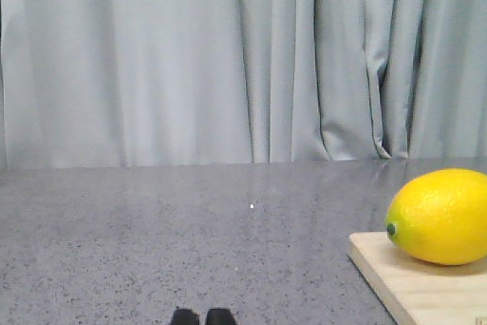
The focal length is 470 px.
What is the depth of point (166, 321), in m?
0.310
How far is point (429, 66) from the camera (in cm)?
65.8
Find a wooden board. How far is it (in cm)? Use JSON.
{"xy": [447, 308], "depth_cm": 28.1}
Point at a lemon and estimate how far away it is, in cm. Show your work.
Pixel: (445, 218)
Edge pixels: (445, 168), (445, 264)
Span in the image = 264 - 168 = 96 px
True span ≈ 6.7 cm
Depth = focal length × true span / span in the image = 470 × 6.7 / 96 = 32.8 cm
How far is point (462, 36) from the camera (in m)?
0.667
